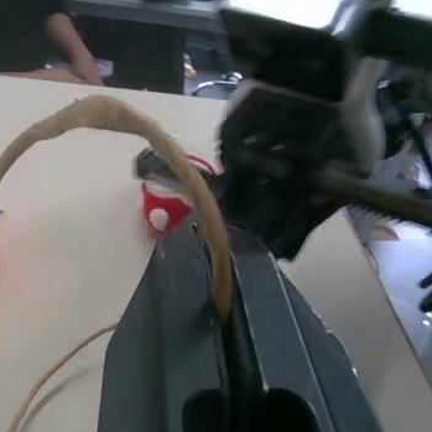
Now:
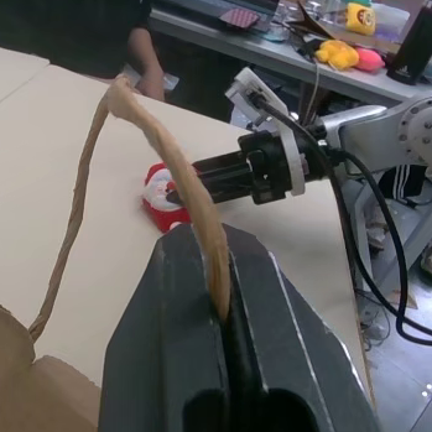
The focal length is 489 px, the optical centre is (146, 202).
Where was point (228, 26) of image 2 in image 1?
out of view
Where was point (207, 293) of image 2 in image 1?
on the gripper
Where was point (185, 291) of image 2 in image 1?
on the gripper
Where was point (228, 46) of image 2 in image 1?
[156, 14]
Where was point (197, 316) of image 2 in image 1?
on the gripper
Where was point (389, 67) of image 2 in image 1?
hidden
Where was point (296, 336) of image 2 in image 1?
on the gripper
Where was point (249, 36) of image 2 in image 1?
out of view
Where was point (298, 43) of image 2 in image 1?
out of view
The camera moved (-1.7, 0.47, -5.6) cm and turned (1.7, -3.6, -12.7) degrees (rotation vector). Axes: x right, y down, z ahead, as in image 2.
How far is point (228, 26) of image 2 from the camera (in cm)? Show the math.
Same point in image 1: out of view, so can't triangulate
Depth by eye ~ 102.5 cm
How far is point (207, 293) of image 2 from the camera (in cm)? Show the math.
Same point in image 1: it moves with the camera, so can't triangulate
Depth by eye ~ 6.6 cm
